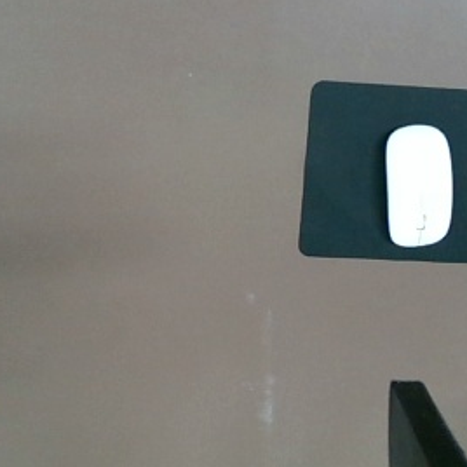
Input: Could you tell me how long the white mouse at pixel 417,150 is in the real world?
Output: 10.9 centimeters
